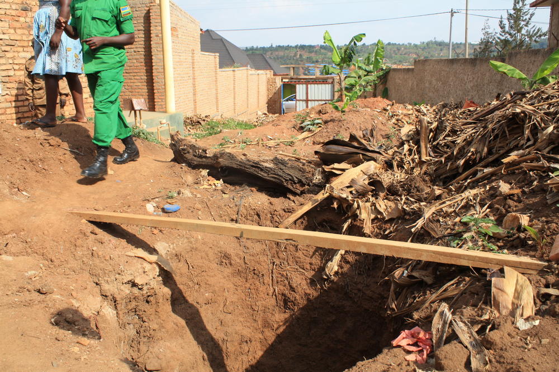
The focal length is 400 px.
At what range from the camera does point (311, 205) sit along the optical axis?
156 inches

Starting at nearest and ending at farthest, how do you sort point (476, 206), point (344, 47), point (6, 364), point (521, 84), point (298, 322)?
point (6, 364)
point (476, 206)
point (298, 322)
point (521, 84)
point (344, 47)

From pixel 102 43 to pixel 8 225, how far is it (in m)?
1.85

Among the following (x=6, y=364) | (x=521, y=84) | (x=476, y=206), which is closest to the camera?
(x=6, y=364)

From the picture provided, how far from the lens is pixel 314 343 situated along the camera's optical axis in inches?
151

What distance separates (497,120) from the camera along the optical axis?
3791mm

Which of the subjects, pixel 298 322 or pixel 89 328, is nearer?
pixel 89 328

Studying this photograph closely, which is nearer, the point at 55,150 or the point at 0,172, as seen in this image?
the point at 0,172

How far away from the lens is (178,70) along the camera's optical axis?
36.3 ft

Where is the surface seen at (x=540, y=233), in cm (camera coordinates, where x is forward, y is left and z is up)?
(246, -161, -29)

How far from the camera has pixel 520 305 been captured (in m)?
2.03

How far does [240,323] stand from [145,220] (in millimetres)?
1419

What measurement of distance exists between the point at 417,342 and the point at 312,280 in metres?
1.74

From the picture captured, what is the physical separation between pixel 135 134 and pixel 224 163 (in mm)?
1910

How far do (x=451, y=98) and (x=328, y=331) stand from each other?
6.37 metres

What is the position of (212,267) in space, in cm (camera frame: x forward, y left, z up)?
(371, 62, -76)

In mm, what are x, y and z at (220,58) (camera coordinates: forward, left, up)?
(32562, 4829, 10413)

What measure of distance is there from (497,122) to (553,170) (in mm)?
923

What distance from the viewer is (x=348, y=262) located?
3.70 metres

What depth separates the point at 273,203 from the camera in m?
4.25

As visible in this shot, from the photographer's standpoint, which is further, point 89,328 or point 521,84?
point 521,84

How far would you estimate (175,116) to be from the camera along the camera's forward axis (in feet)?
31.9

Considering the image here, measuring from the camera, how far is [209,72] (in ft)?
48.3
